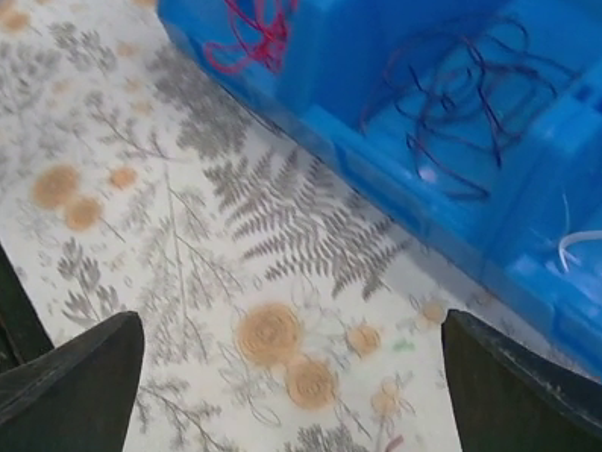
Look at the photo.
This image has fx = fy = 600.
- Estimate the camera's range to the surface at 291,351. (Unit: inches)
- 14 inches
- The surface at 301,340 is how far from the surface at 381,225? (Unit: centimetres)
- 9 centimetres
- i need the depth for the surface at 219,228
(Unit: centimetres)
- 40 centimetres
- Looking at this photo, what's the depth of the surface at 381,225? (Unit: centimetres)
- 38 centimetres
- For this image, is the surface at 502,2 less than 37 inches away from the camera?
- yes
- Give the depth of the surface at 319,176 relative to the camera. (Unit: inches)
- 16 inches
